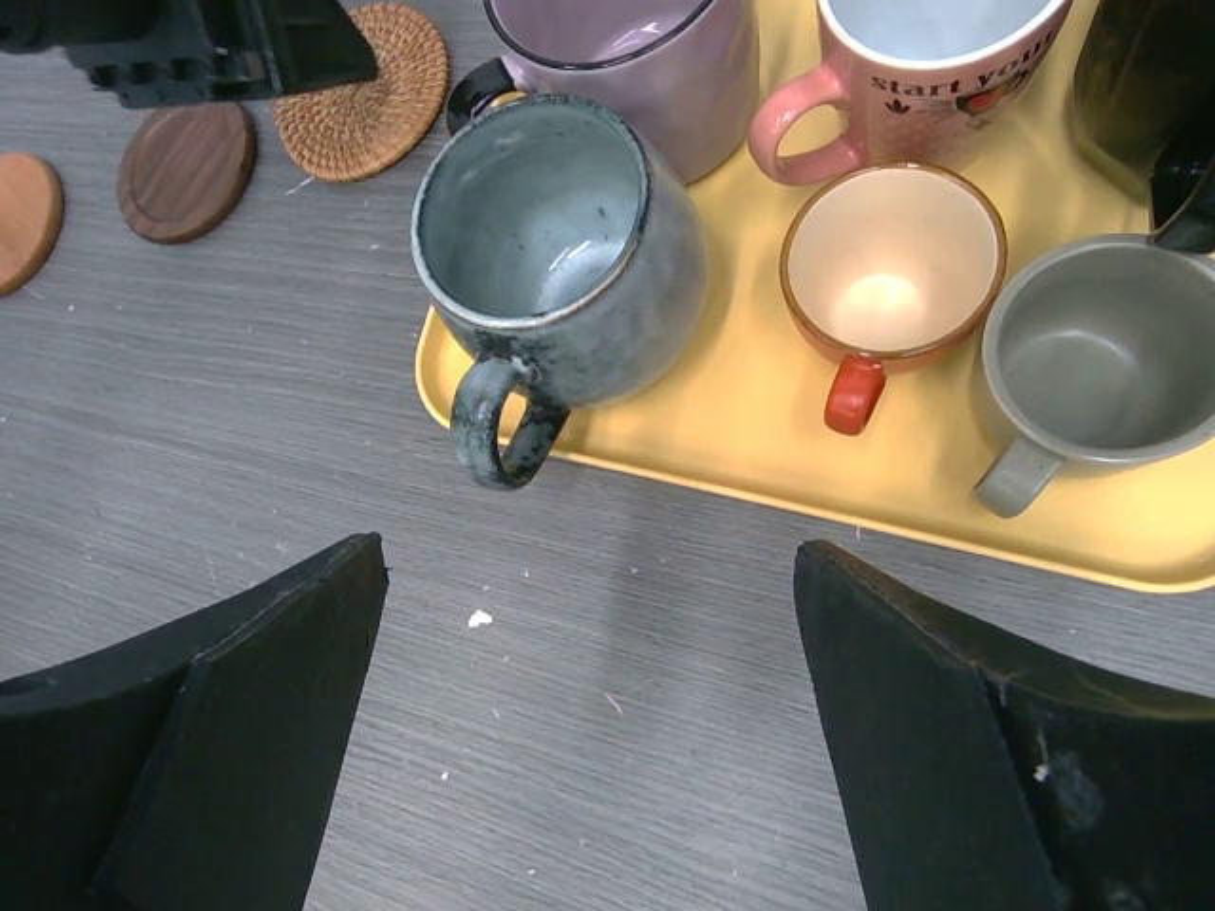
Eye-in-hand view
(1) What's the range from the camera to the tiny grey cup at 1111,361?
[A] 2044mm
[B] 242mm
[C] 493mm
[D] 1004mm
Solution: [B] 242mm
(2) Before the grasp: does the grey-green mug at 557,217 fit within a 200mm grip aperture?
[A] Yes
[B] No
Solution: [A] Yes
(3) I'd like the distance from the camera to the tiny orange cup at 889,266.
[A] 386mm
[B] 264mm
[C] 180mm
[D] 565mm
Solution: [B] 264mm
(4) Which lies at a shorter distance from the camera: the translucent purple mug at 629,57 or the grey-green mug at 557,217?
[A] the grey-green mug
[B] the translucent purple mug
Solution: [B] the translucent purple mug
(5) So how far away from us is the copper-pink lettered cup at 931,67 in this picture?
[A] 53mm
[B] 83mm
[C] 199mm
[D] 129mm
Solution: [C] 199mm
